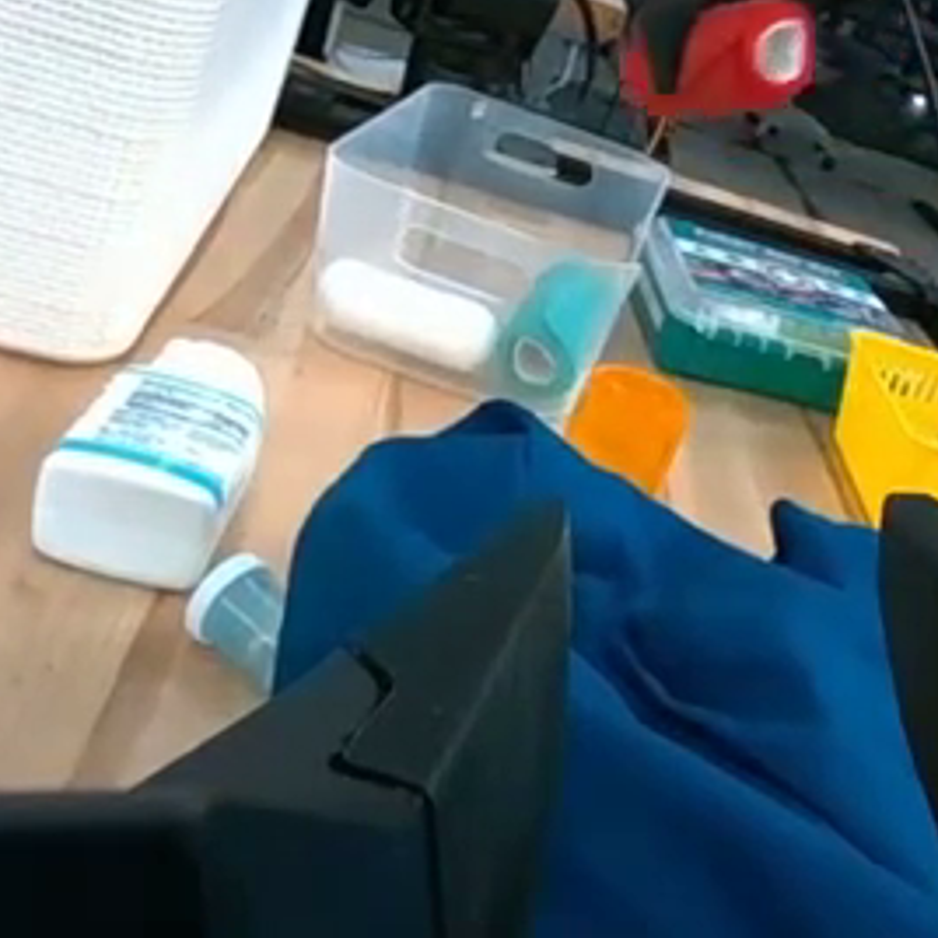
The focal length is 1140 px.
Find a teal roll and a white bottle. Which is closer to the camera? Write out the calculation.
Teal roll: at (565, 309), depth ≈ 48.6 cm
White bottle: at (145, 474), depth ≈ 31.3 cm
Compare the depths: 31.3 < 48.6
Answer: white bottle
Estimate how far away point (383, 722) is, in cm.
6.5
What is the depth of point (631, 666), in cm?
23.8
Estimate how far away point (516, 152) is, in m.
0.650
